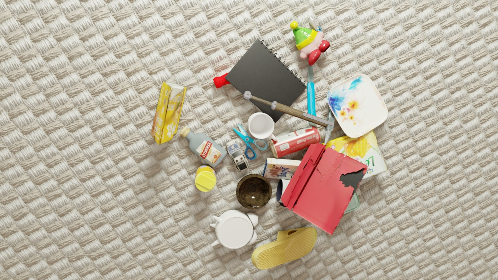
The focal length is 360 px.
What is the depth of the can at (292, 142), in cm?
119.7
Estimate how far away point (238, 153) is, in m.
1.18
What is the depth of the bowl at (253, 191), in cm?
121.6
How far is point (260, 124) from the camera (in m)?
1.12
